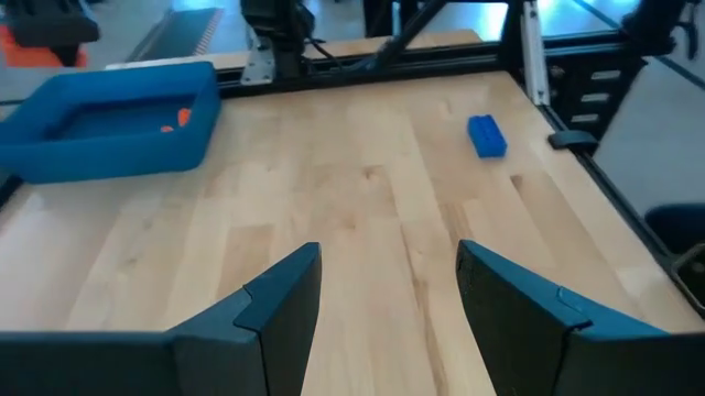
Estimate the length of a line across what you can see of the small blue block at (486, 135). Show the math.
Real size: about 3.6 cm
Edges: (472, 143), (499, 130)
Size in the image = sqrt((499 - 472)^2 + (143 - 130)^2) = 30 px
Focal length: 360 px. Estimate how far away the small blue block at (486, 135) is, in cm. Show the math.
Distance = focal length * real size / size in the image = 360 * 3.6 / 30 = 43.2 cm
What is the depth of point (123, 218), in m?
0.415
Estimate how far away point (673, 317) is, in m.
0.296
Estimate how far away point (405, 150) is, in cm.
46.9
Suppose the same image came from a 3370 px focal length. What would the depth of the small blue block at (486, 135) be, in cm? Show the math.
Distance = focal length * real size / size in the image = 3370 * 3.6 / 30 = 404.4 cm
